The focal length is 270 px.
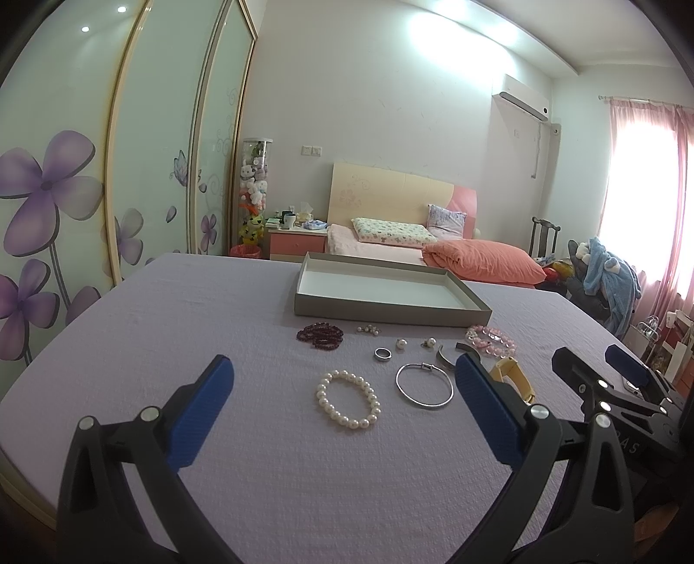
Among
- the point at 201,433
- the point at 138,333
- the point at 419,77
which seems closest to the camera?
the point at 201,433

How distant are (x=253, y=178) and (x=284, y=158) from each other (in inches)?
13.98

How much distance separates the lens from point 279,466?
167 mm

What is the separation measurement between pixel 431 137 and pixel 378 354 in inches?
97.93

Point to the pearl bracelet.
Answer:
[348, 399]

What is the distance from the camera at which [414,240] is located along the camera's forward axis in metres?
1.993

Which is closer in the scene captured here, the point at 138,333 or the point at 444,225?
the point at 138,333

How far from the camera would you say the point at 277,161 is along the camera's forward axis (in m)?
2.093

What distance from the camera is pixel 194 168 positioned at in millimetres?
1255

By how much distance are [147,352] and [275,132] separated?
7.410 feet

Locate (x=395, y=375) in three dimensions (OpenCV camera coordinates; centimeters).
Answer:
(5.7, 10.6, 29.0)

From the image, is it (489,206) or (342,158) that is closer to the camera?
(342,158)

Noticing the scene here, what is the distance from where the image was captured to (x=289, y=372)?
0.891 feet

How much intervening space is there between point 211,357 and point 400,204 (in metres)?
2.292

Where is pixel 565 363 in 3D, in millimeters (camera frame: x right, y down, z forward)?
(135, 49, 116)

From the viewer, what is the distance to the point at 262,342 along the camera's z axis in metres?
0.313

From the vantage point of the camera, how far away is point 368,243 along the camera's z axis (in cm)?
195.9

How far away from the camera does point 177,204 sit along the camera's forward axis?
1.189m
